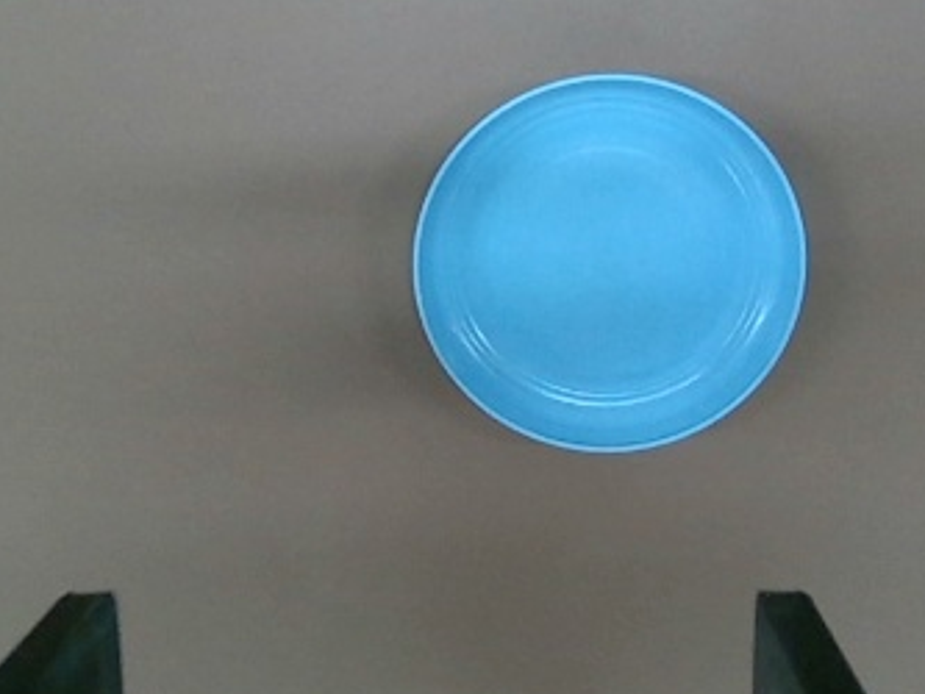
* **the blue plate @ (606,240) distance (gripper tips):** 0.400 m
